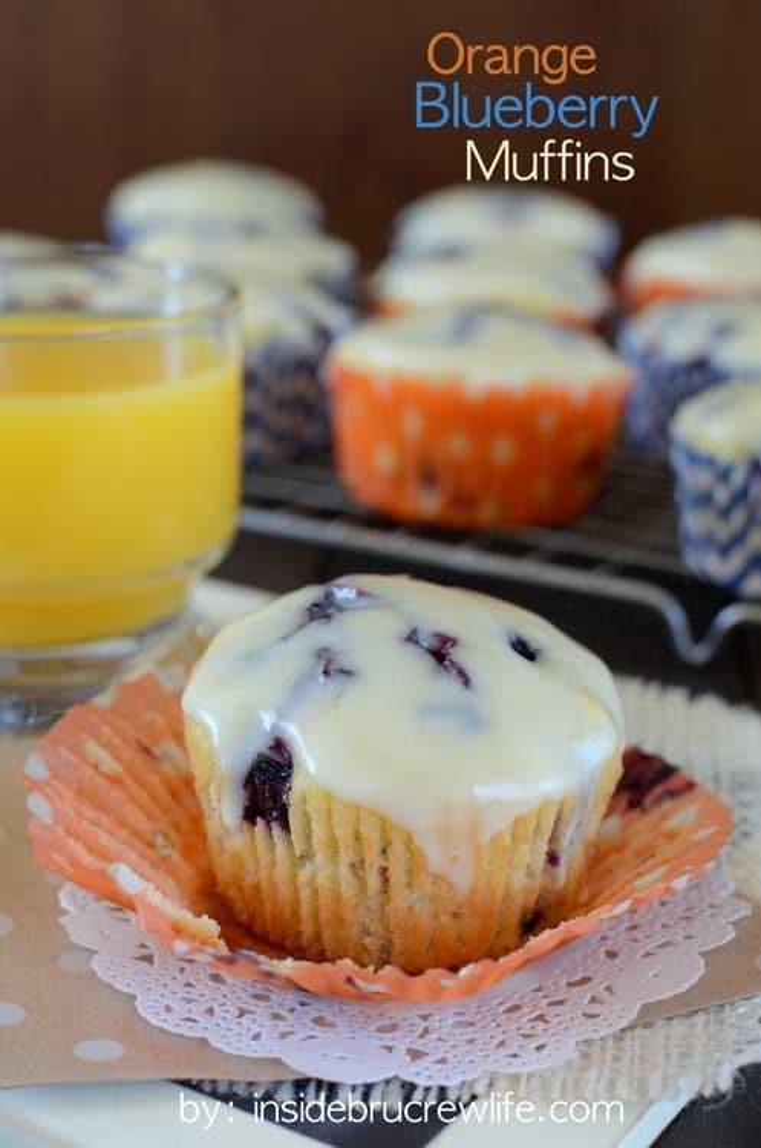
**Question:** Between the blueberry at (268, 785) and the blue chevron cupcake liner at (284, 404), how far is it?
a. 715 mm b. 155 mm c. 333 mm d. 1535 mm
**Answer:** c. 333 mm

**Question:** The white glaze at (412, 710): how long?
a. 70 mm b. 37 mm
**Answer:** a. 70 mm

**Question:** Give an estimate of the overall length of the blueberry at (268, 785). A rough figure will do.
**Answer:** 13 mm

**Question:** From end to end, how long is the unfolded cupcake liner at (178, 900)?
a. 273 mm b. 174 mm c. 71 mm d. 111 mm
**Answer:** d. 111 mm

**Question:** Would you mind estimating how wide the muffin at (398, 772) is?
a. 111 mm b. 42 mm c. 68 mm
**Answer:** c. 68 mm

